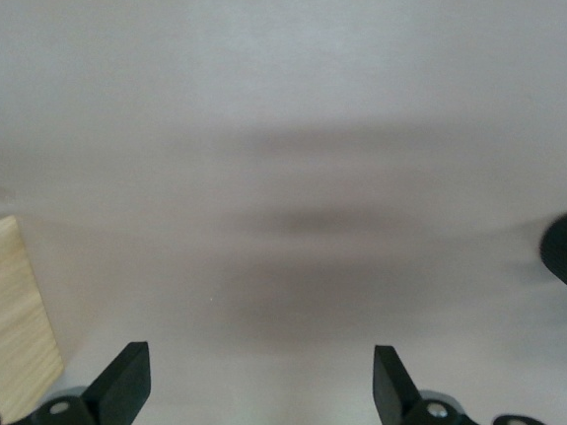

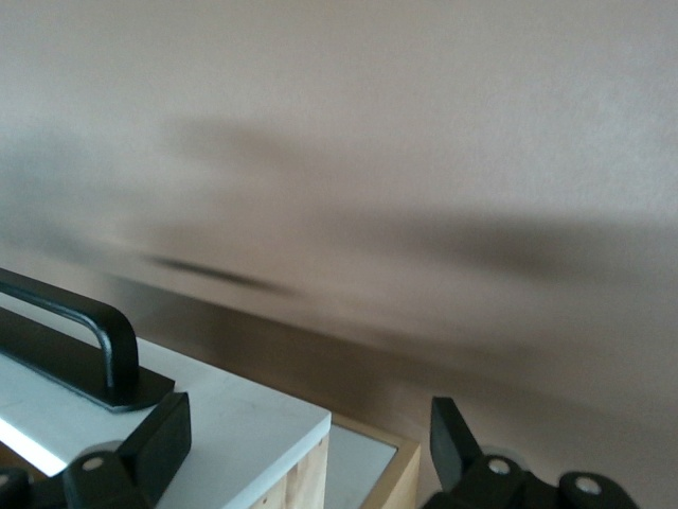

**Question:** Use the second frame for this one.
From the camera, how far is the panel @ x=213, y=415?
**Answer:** 17 cm

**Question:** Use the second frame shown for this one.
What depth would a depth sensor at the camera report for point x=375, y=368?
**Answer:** 29 cm

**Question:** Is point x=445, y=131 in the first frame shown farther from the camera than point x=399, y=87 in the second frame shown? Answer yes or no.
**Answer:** Yes

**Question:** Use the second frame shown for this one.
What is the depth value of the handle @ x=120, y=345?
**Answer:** 17 cm

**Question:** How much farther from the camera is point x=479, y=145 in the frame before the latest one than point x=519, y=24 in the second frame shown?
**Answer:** 22 cm

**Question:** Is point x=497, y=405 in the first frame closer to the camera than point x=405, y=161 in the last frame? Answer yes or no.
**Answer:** No

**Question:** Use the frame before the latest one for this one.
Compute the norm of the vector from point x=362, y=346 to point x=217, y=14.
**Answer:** 47 cm

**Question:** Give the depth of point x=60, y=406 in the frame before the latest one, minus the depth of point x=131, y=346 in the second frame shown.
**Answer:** -7 cm

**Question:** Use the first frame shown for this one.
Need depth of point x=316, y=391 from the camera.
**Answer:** 58 cm

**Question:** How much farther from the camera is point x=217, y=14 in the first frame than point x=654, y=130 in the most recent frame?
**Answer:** 21 cm

